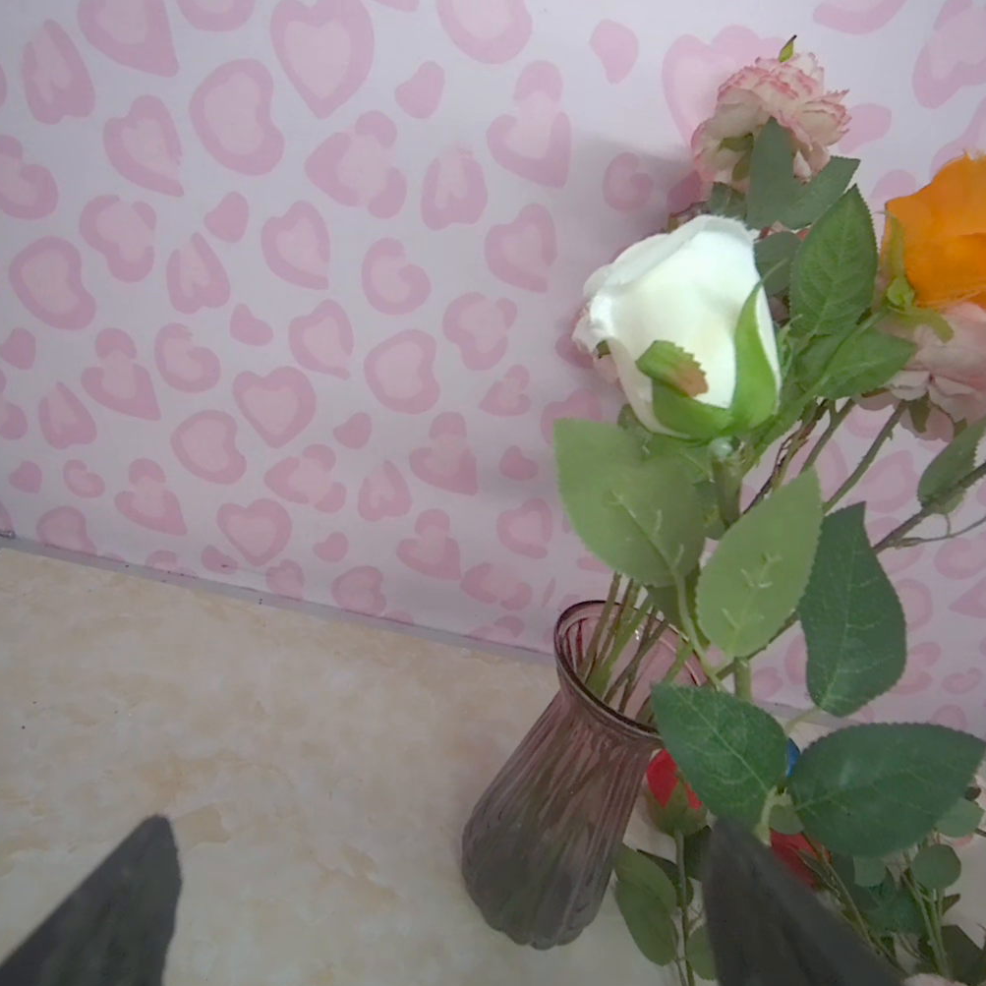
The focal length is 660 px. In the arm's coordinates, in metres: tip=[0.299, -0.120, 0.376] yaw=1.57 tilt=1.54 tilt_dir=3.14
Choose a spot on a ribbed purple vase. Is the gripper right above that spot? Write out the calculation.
Ribbed purple vase: pixel (553, 808)
Going straight down, the gripper lands: below the image
Offset right in the image: about 0.146 m
Offset up in the image: about 0.208 m
Image right, in the arm's axes = (cos(yaw), sin(yaw)) = (cos(1.57), sin(1.57)) = (0.001, 1.000)
Image up, in the arm's axes = (-sin(yaw), cos(yaw)) = (-1.000, 0.001)
Move = offset right * image right + offset up * image up = 0.146 * (0.001, 1.000) + 0.208 * (-1.000, 0.001) = (-0.208, 0.146) m
New position = tip + move = (0.299, -0.120) + (-0.208, 0.146) = (0.091, 0.026) m
Length of the move = sqrt((-0.208)^2 + 0.146^2) = 0.254 m
Lined up (within 0.02 m)? 0.254 >= 0.02, so no
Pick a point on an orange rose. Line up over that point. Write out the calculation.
Orange rose: pixel (966, 235)
Going straight down, the gripper lands: below the image
Offset right in the image: about 0.215 m
Offset up in the image: about 0.236 m
Image right, in the arm's axes = (cos(yaw), sin(yaw)) = (cos(1.57), sin(1.57)) = (0.001, 1.000)
Image up, in the arm's axes = (-sin(yaw), cos(yaw)) = (-1.000, 0.001)
Move = offset right * image right + offset up * image up = 0.215 * (0.001, 1.000) + 0.236 * (-1.000, 0.001) = (-0.236, 0.215) m
New position = tip + move = (0.299, -0.120) + (-0.236, 0.215) = (0.063, 0.095) m
Length of the move = sqrt((-0.236)^2 + 0.215^2) = 0.319 m
Lined up already (within 0.02 m)? 0.319 >= 0.02, so no
